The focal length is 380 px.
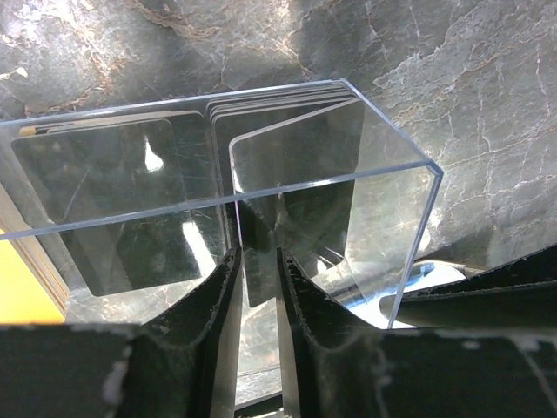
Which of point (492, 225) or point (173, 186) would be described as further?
point (492, 225)

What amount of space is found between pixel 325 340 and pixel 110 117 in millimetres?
108

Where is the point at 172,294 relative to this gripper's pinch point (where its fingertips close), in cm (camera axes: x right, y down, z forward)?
(-5.0, 2.8, 5.4)

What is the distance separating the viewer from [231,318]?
0.292ft

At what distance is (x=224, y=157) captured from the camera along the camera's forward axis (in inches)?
4.92

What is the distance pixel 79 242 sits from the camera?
0.162m

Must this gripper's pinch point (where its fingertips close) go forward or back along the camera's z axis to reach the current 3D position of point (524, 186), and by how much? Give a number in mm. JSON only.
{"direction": "forward", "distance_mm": 67}

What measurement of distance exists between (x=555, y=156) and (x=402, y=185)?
9.1 centimetres

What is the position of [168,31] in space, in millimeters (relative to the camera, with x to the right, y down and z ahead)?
(-36, -58, 122)

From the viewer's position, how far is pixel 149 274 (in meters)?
0.184

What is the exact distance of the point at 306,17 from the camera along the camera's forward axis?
130mm

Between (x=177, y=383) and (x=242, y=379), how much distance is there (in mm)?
262

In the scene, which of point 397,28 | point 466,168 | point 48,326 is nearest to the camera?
point 48,326

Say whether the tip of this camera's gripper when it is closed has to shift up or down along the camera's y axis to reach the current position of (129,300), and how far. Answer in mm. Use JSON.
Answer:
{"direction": "down", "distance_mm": 30}

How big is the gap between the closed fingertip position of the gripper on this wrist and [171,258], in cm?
5.2

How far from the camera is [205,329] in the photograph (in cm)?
7.3

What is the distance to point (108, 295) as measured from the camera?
0.191m

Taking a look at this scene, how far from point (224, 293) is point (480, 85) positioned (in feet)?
0.470

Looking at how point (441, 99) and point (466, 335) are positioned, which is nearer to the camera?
point (466, 335)

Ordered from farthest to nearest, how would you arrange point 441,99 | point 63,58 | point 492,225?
point 492,225 > point 441,99 > point 63,58

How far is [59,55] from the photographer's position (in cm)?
11.8

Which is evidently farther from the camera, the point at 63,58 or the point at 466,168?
the point at 466,168

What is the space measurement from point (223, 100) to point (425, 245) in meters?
0.155

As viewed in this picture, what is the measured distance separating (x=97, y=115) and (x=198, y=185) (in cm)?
4.8

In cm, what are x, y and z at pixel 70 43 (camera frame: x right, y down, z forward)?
(-6.6, -5.3, 11.7)

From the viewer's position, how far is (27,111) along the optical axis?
12.7cm

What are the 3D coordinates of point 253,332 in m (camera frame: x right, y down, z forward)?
(-0.016, 0.081, 0.247)
